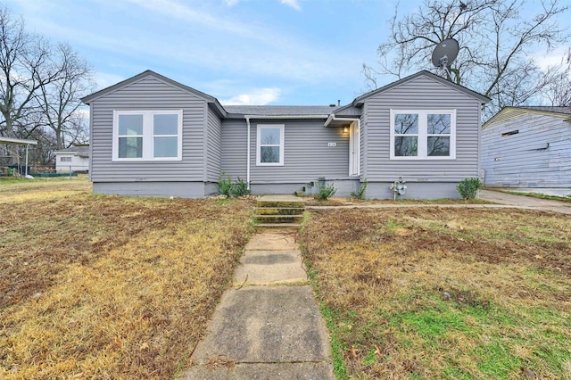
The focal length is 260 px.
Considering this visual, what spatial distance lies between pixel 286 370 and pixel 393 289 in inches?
55.3

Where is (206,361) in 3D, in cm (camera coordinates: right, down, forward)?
(-54, 117, 175)

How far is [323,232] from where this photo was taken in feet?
15.3

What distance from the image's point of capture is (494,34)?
1756cm

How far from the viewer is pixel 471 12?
56.9 ft

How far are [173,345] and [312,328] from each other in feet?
3.51

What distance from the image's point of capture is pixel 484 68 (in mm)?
18156

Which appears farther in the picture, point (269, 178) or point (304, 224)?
point (269, 178)

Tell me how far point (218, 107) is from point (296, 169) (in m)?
3.83

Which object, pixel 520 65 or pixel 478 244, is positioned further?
pixel 520 65

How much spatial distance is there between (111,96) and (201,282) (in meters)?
8.33

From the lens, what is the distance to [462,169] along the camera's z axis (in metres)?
8.91

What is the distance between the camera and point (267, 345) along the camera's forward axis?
6.31ft

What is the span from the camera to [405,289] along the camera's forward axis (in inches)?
101

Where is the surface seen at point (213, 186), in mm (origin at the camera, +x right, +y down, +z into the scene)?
(-2711, -118, 9672)

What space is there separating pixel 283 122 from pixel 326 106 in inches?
143

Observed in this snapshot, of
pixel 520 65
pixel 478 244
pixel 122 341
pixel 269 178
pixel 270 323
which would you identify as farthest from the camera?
pixel 520 65

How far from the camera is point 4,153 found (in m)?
32.5

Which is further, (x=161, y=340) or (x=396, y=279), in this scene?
(x=396, y=279)

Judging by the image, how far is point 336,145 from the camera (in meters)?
10.6

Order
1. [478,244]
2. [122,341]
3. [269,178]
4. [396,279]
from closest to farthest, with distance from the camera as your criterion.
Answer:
[122,341] → [396,279] → [478,244] → [269,178]

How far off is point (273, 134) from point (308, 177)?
90.7 inches

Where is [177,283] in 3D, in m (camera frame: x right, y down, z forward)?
(-1.17, 1.01, 2.77)
